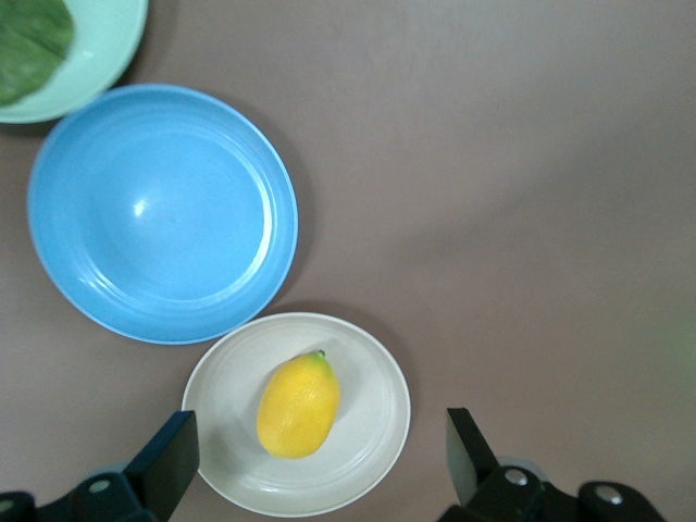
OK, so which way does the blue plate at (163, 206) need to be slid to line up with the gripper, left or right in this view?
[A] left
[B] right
B
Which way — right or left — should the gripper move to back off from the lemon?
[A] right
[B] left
A
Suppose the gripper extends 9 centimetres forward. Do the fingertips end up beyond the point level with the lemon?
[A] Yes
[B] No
B
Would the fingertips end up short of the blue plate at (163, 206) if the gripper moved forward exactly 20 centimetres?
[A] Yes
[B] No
B
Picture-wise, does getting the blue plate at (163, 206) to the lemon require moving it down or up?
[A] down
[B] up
A
